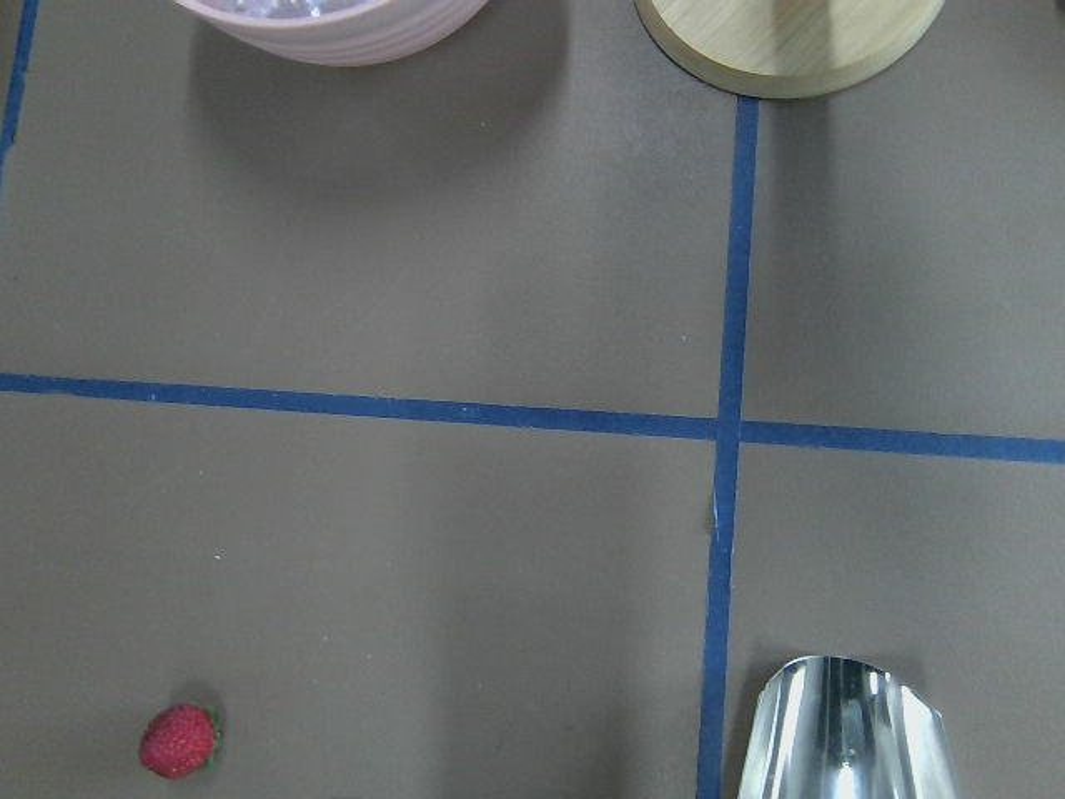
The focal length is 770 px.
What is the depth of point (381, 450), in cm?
37.1
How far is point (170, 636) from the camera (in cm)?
37.8
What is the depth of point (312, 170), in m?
0.393
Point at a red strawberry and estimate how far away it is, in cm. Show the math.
Position in the image: (183, 736)
Endpoints: (149, 726), (211, 757)
Size in pixels = √((211 - 149)² + (757 - 726)²) = 69 px
True size ≈ 3.2 cm
Distance from the camera = focal length × true size / size in pixels = 770 × 3.2 / 69 = 35.7 cm
